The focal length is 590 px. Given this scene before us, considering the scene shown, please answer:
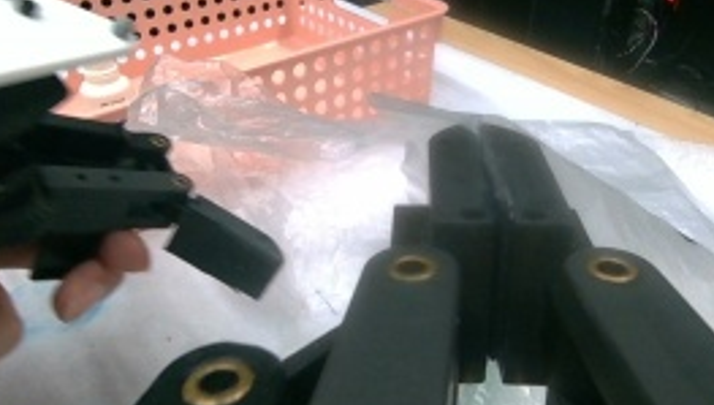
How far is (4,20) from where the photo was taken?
0.155m

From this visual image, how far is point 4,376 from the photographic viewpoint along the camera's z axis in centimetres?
28.1

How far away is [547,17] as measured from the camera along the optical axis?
1589mm

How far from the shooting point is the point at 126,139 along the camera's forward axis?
225mm

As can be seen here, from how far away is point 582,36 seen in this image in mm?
1624

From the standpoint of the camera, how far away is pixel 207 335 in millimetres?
291

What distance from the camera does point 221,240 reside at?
225mm

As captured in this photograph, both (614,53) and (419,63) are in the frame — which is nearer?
(419,63)

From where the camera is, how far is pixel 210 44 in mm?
539

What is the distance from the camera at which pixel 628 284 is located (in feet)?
0.216

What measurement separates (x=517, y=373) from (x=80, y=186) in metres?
0.161

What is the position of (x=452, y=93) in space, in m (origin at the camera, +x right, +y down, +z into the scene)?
(0.078, -0.089, 0.475)

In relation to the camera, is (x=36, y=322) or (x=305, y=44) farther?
(x=305, y=44)

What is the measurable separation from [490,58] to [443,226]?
50.8 cm

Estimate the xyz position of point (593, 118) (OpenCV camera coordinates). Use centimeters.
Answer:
(18.5, -6.6, 44.1)

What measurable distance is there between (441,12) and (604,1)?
140.4 centimetres

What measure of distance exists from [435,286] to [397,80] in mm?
370

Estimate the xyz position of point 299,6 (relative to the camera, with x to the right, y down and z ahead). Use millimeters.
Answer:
(-52, -183, 551)

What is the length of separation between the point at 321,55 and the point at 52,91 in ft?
0.705

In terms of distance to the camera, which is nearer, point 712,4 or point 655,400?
point 655,400

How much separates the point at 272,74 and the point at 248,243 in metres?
0.158

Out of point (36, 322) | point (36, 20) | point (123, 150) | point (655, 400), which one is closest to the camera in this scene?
point (655, 400)

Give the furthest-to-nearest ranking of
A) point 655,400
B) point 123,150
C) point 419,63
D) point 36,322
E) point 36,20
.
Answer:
point 419,63 → point 36,322 → point 123,150 → point 36,20 → point 655,400
